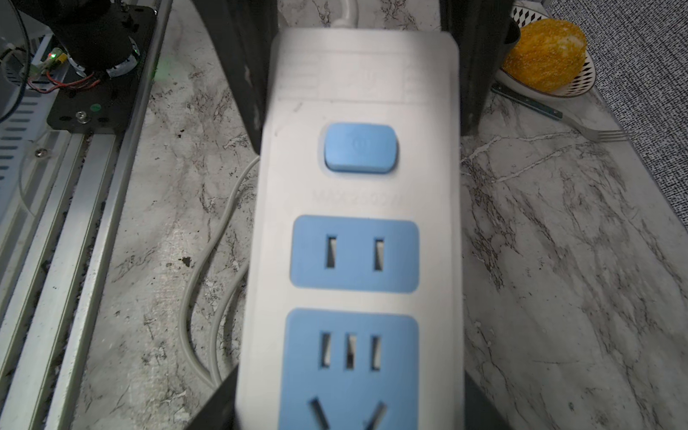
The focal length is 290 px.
camera to the point at (73,291) distance pls
=> 257 millimeters.
Who is nearer to the camera, the point at (28,138) or the point at (657,38)?
=> The point at (28,138).
Seen from the camera, which is farther off, the point at (532,58) or the point at (612,367)?
=> The point at (532,58).
At what distance from the camera does the point at (377,104) appear?
=> 81 millimeters.
Camera-to-point at (488,72) range?
=> 73 millimeters.
